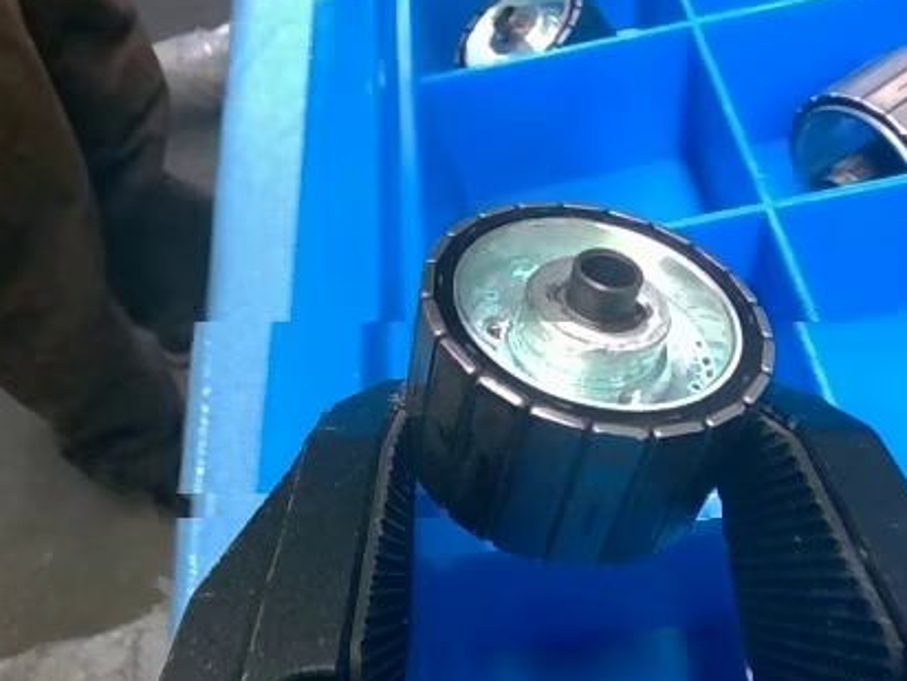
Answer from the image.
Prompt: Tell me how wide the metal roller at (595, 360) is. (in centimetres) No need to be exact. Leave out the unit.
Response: 3

